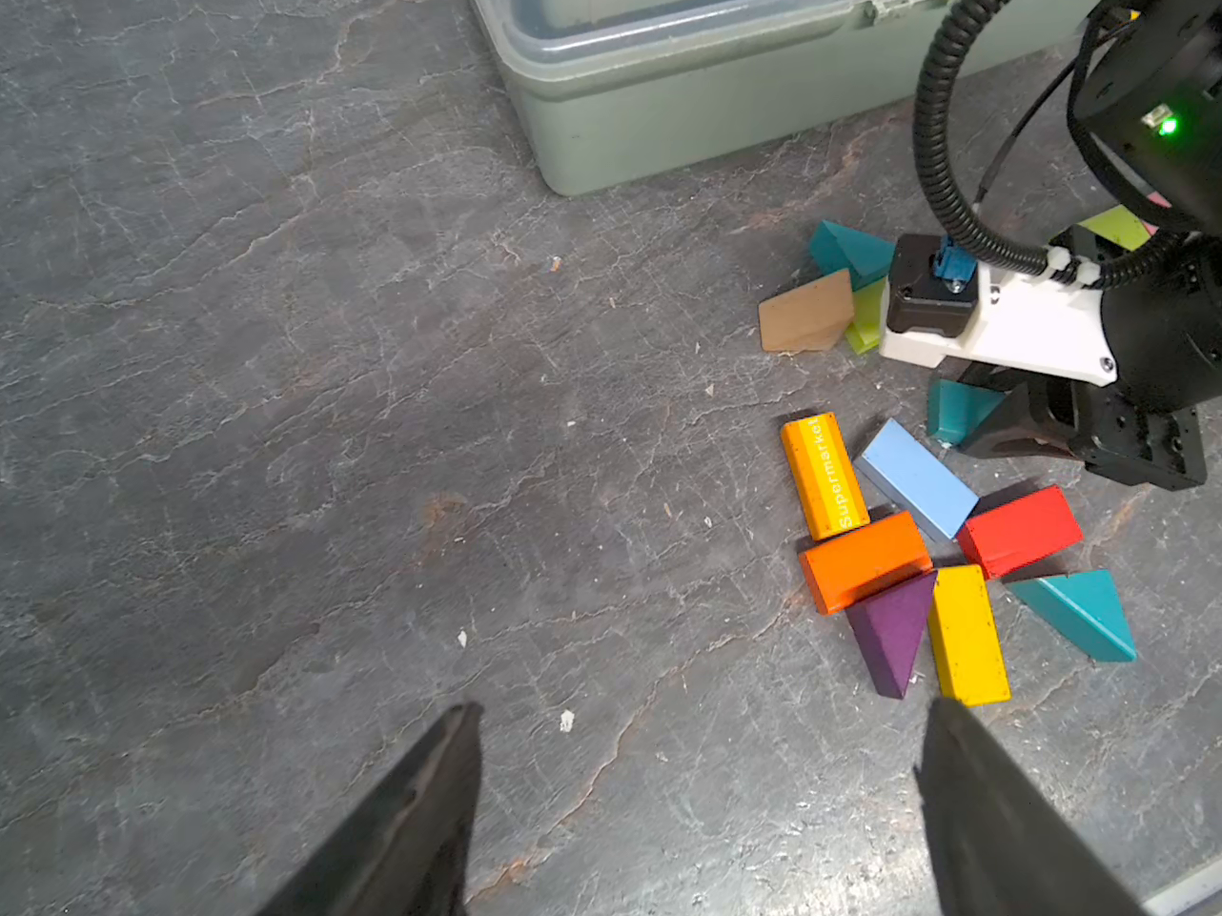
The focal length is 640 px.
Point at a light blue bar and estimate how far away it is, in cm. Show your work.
Pixel: (912, 479)
Edges: (871, 441), (963, 525)
Size in pixels = √((963 − 871)² + (525 − 441)²) = 125 px
Physical size ≈ 6.1 cm
Depth = focal length × physical size ÷ size in pixels = 640 × 6.1 ÷ 125 = 31.2 cm
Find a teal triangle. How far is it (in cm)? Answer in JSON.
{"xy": [1072, 615], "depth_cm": 31.1}
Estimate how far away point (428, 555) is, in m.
0.306
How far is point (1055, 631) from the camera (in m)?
0.332
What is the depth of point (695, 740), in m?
0.294
